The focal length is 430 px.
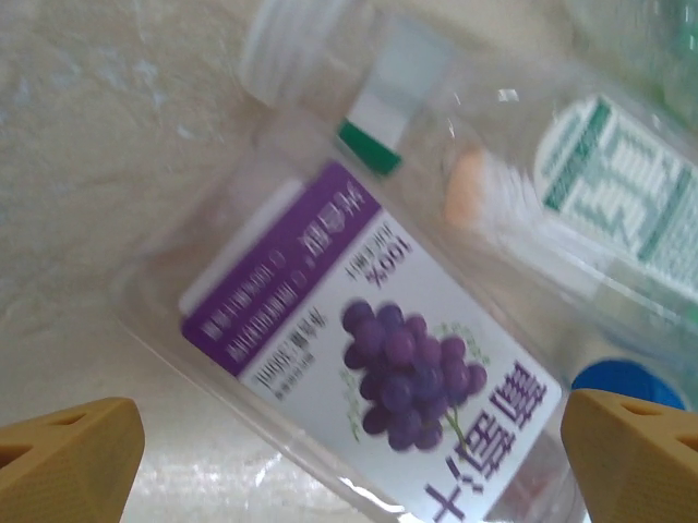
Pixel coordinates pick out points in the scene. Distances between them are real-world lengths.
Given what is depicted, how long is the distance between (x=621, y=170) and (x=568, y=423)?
0.199 feet

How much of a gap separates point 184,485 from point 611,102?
157 mm

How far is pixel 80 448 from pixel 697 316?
14.5 cm

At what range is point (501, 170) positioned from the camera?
4.15 inches

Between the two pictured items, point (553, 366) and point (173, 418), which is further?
point (553, 366)

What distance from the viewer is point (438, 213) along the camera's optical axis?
15.5cm

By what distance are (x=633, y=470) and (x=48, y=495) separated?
0.097 m

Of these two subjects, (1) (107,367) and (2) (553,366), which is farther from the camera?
(2) (553,366)

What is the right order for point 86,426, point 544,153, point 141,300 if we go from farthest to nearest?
1. point 141,300
2. point 544,153
3. point 86,426

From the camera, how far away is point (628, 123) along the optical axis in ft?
0.334

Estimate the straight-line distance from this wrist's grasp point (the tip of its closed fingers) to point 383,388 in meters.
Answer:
0.013

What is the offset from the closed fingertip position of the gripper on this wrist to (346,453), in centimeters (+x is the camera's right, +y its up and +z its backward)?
(0.0, -1.2, -0.7)

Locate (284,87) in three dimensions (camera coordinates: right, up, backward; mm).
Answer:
(-19, 55, -136)

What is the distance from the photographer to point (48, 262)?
0.116m

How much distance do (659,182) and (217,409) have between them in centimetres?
13.6

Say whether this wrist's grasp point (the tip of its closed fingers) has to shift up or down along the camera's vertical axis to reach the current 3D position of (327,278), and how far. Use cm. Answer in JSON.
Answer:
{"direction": "up", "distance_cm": 3.0}

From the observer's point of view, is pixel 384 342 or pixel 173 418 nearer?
pixel 384 342

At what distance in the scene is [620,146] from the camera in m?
0.101

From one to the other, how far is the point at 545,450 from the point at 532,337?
0.047 metres

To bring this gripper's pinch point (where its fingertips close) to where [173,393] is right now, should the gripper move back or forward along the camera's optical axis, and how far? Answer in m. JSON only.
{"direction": "forward", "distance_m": 0.032}

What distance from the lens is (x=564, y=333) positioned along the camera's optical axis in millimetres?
174

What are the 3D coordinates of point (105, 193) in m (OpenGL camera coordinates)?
(-0.068, 0.019, -0.120)

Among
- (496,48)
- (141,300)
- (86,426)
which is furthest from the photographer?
(496,48)

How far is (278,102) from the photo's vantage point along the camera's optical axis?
136mm

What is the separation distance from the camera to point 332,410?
0.100m

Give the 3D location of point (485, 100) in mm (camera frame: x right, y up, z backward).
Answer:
(54, 60, -161)

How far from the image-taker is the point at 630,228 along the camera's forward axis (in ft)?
0.335
